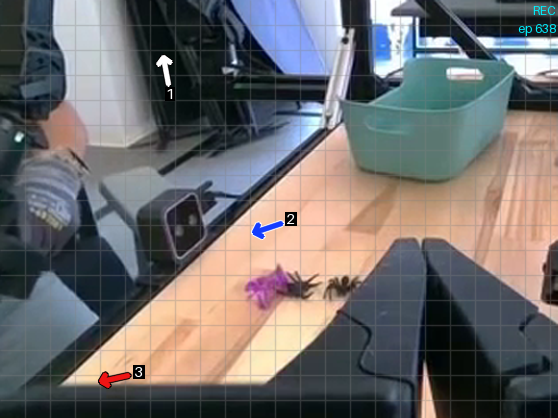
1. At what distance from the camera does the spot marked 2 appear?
1.7 ft
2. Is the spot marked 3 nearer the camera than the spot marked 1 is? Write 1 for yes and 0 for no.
1
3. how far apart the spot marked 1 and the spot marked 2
9.1 ft
